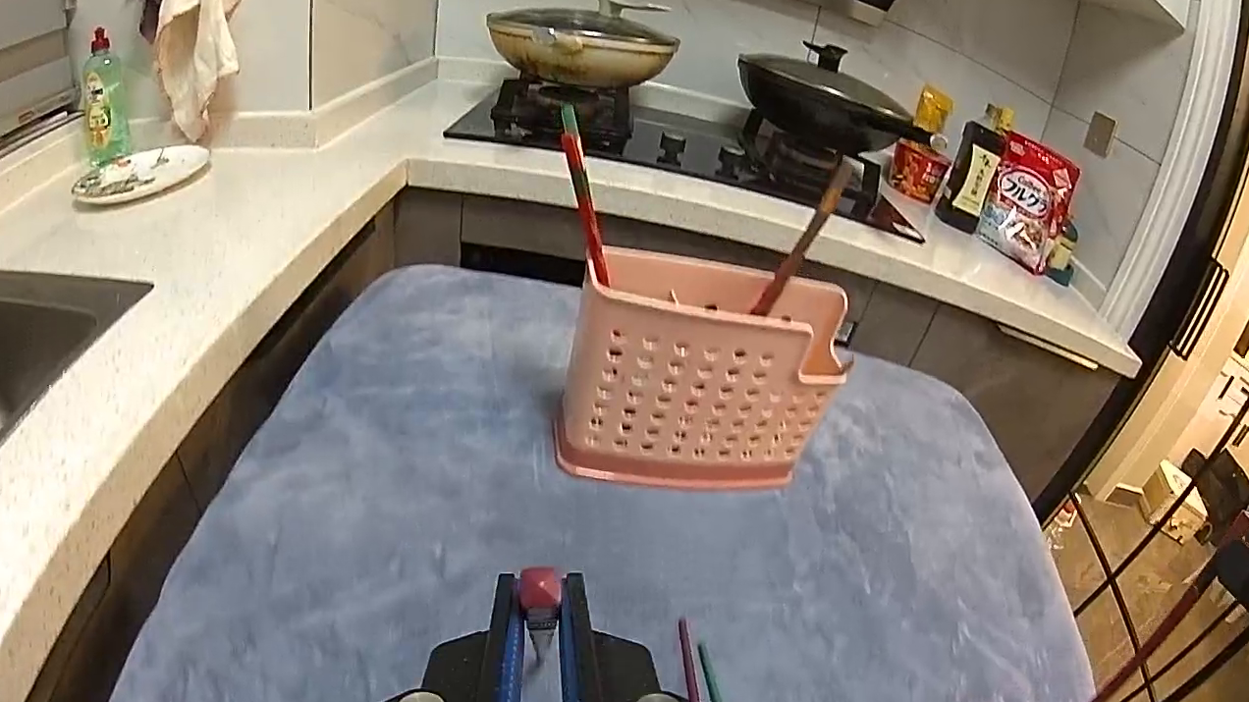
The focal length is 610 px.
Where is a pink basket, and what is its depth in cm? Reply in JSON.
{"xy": [682, 392], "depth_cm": 37.1}
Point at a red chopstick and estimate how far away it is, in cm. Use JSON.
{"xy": [584, 188], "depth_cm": 32.7}
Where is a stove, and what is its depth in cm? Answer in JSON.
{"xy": [759, 156], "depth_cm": 91.1}
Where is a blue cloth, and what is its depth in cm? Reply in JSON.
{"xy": [884, 600], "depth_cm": 37.1}
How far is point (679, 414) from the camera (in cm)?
38.4
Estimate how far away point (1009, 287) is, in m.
0.753
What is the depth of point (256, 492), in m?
0.372
